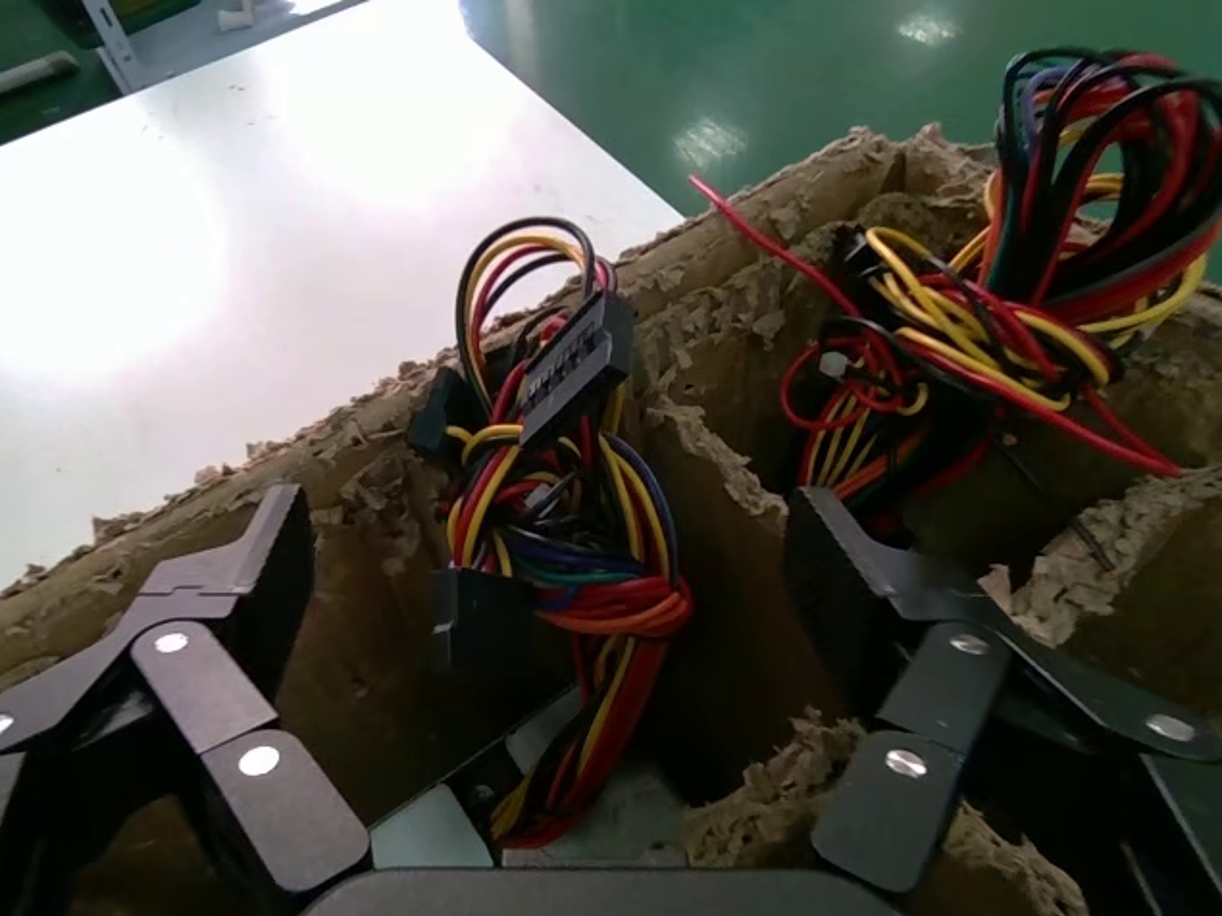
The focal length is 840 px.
The estimated depth of the black connector at (580,370) from the camera is 16 centimetres.
At full length, the black connector at (580,370) measures close to 3 centimetres.
